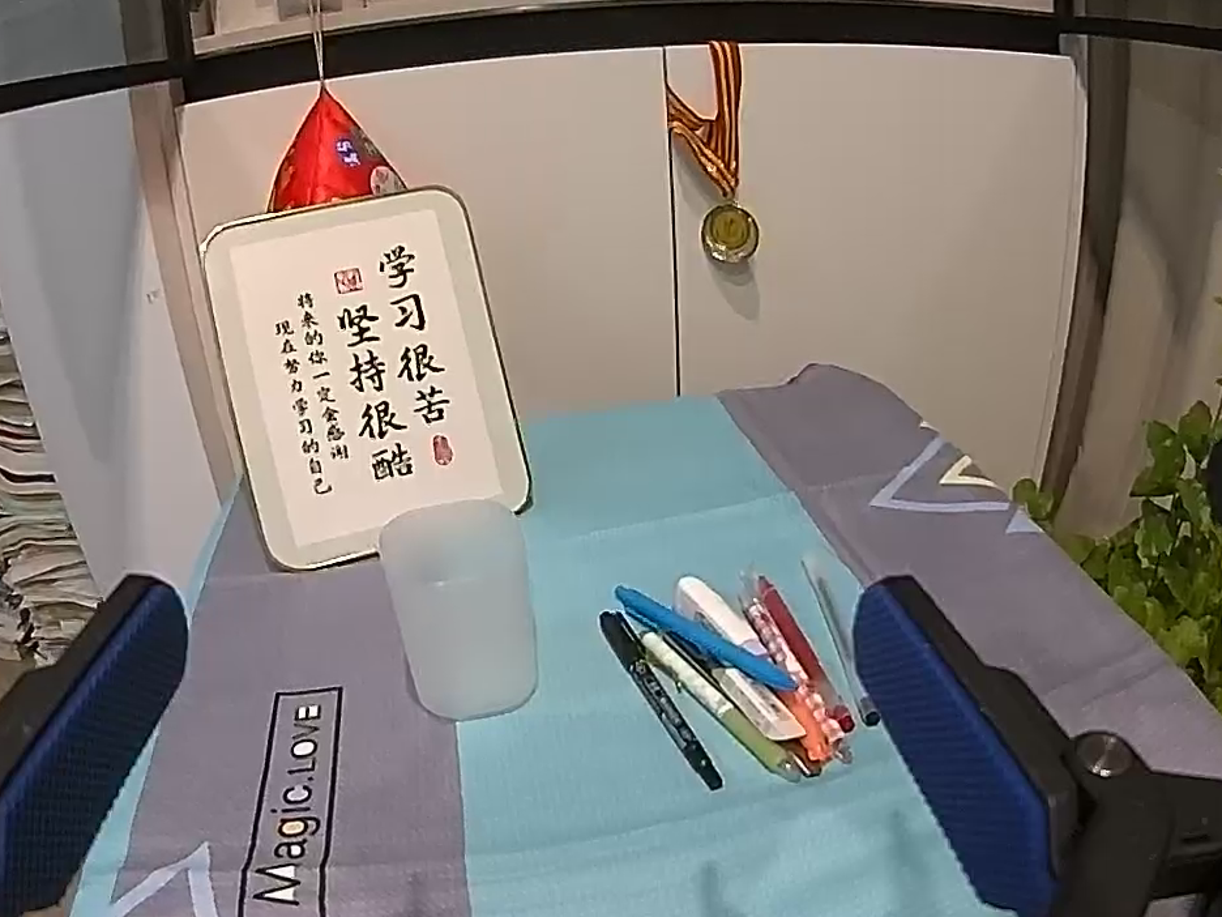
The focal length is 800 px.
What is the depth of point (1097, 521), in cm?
92.5
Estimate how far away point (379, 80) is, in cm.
76.8
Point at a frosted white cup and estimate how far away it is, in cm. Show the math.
Pixel: (486, 653)
Opposite edges: (398, 622), (529, 598)
Size in pixels = sqrt((529 - 398)^2 + (622 - 598)^2) = 133 px
Physical size ≈ 6.4 cm
Distance = focal length * physical size / size in pixels = 800 * 6.4 / 133 = 38.5 cm
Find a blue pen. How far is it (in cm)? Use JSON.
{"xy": [631, 600], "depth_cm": 45.4}
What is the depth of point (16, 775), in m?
0.06
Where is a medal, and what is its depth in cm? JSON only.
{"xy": [710, 140], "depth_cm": 78.8}
